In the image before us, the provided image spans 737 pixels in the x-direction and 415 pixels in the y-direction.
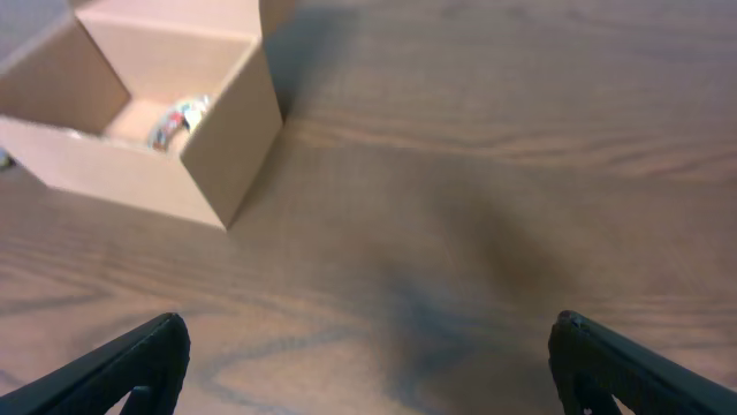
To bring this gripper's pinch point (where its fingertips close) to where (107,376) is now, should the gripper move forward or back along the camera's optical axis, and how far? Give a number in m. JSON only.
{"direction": "back", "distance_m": 0.027}

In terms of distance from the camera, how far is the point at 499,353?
265 millimetres

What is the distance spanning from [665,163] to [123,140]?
54.1 centimetres

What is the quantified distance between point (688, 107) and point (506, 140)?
207 mm

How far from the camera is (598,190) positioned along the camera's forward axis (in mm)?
339

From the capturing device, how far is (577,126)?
38.3 centimetres

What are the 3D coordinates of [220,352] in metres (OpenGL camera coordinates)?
(-0.105, -0.106, -0.270)

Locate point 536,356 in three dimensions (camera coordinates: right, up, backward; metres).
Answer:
(0.121, -0.107, -0.263)

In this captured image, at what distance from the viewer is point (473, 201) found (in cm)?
33.6

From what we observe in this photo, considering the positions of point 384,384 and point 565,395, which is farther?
point 384,384

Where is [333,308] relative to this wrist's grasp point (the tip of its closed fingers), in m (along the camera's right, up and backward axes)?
(-0.024, -0.043, -0.191)

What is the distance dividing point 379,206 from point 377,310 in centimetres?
9.4

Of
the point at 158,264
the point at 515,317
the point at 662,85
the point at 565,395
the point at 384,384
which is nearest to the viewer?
the point at 565,395

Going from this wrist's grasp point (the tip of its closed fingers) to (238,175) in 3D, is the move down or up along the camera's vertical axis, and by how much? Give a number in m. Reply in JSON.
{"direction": "up", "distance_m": 0.061}

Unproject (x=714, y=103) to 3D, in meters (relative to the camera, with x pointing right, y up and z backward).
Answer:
(0.374, 0.110, -0.397)

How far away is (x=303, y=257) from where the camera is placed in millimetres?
309

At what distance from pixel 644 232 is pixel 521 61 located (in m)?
0.238

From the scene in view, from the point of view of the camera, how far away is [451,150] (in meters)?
0.369

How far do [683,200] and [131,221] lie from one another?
494mm

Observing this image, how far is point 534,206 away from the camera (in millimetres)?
331

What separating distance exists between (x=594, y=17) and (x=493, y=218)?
36.3 centimetres

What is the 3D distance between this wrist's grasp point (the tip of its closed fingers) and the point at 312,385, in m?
0.188

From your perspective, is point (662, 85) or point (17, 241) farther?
point (662, 85)

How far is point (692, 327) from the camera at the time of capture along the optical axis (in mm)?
271

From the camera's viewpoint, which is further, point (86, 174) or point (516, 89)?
point (516, 89)

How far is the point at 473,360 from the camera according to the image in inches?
10.35

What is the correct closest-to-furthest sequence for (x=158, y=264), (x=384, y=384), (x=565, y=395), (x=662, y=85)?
(x=565, y=395) < (x=384, y=384) < (x=158, y=264) < (x=662, y=85)
